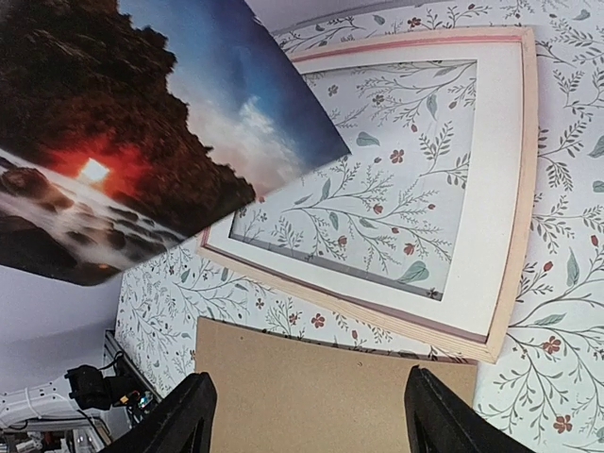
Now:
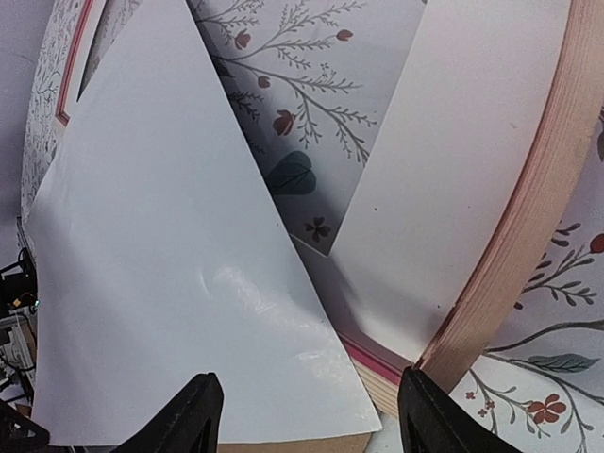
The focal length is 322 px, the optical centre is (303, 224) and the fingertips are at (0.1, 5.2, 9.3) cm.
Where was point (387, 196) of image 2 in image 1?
[461, 271]
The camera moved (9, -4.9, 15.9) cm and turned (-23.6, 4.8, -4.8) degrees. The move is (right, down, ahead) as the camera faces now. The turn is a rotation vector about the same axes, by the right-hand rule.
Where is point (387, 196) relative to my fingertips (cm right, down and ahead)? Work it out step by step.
In image 1: (461, 271)
Lens distortion: too large to triangulate
Depth ≈ 11.0 cm
Right of the camera = (x - centre x) × depth / focal length = (387 - 303) × 11.0 / 322 = 2.9 cm
Down from the camera = (y - centre y) × depth / focal length = (196 - 224) × 11.0 / 322 = -1.0 cm
Offset = (right, down, depth) - fingertips = (2.9, -1.0, 11.0) - (0.1, 5.2, 9.3) = (2.8, -6.2, 1.7) cm
If I closed now, would that point be between the fingertips? no
